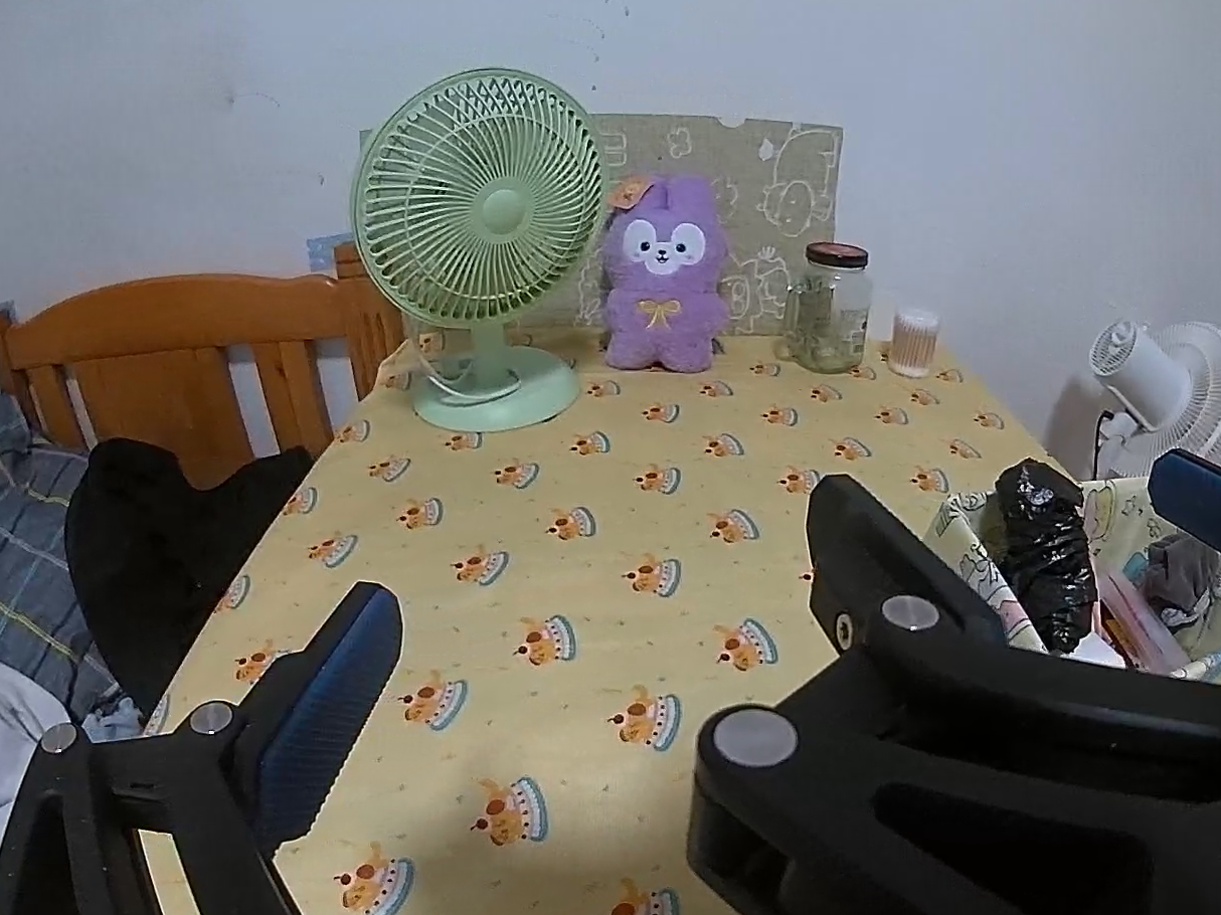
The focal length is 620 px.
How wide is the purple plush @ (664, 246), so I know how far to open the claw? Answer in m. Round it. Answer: To fit around the purple plush @ (664, 246), the fingers should spread 0.12 m.
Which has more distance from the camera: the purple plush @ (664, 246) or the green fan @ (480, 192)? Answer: Of the green fan @ (480, 192) and the purple plush @ (664, 246), the more distant from the viewpoint is the purple plush.
